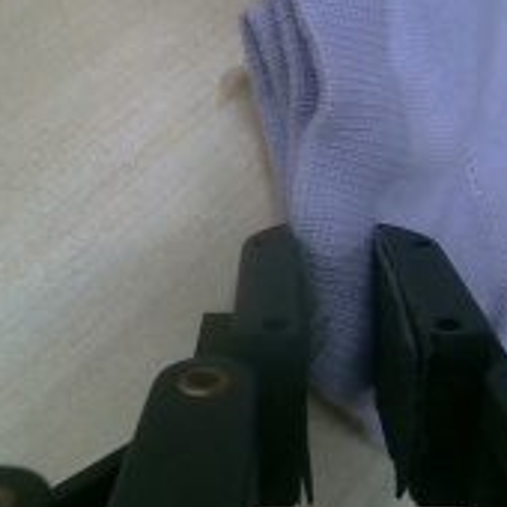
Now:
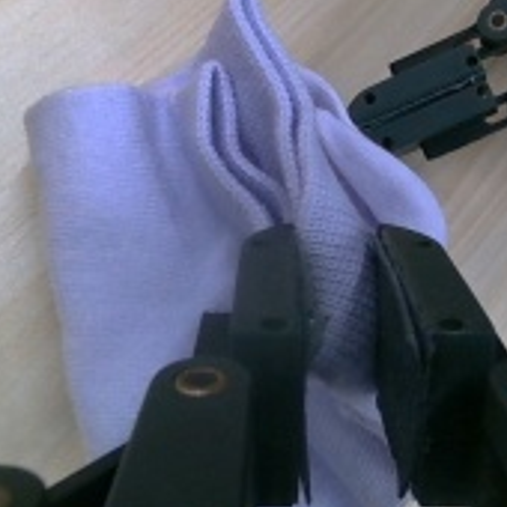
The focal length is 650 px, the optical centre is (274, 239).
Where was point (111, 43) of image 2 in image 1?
out of view
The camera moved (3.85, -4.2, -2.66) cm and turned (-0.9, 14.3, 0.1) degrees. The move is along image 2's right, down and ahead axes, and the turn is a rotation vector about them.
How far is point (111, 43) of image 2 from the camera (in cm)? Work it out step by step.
In image 1: out of view, so can't triangulate
Depth by eye: about 16.6 cm
